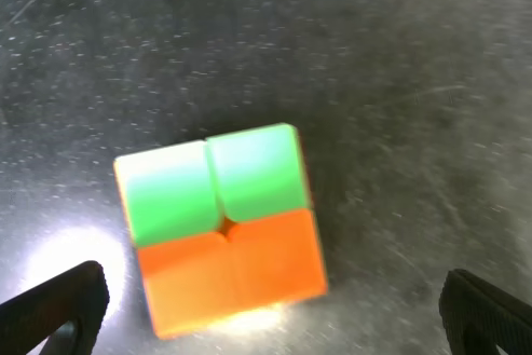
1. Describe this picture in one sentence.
A puzzle cube with two green and two orange squares facing up sits on a dark, speckled, shiny surface, with black gripper tips at the lower edges of the view.
2. how far forward along the tool axis is the two-by-two cube at [223, 226] relative to the finger tips
About 5 mm.
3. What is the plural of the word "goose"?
The plural of "goose" is "geese".
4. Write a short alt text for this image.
Small puzzle cube on a dark speckled surface
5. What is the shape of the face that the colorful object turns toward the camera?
It is a square with slightly rounded corners.
6. how to center the jaws on the two-by-two cube at [223, 226]? left or right, up or down, how much
The offset is 14 mm to the left and 12 mm up.
